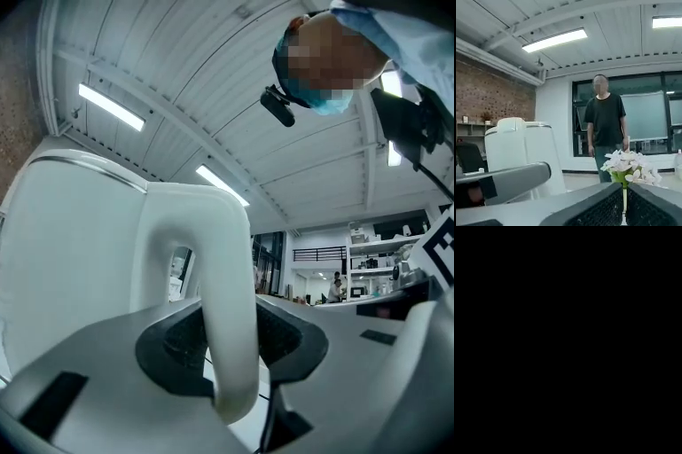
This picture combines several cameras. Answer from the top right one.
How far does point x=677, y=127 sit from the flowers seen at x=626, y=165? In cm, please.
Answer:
328.3 centimetres
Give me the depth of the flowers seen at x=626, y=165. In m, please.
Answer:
0.414 metres
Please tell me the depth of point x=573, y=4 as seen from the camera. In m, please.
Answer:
1.766 metres
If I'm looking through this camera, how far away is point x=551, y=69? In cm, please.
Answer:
420.2 centimetres
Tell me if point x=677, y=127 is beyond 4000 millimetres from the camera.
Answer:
no
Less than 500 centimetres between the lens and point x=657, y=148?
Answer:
yes
